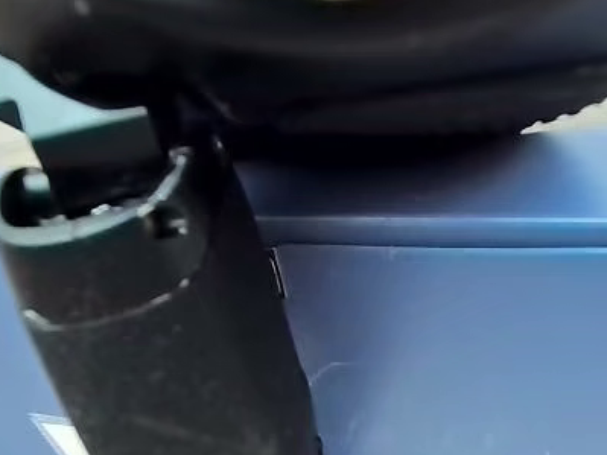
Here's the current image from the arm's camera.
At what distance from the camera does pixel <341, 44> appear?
Approximately 5.4 centimetres

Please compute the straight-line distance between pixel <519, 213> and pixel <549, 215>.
Approximately 0.4 centimetres

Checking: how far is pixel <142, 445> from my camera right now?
Approximately 6.4 centimetres

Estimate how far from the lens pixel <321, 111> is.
Approximately 6.7 centimetres

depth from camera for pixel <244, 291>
Approximately 6.3 centimetres

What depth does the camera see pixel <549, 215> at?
Approximately 6.5 centimetres

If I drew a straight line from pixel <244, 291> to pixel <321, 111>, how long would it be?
Approximately 2.7 centimetres

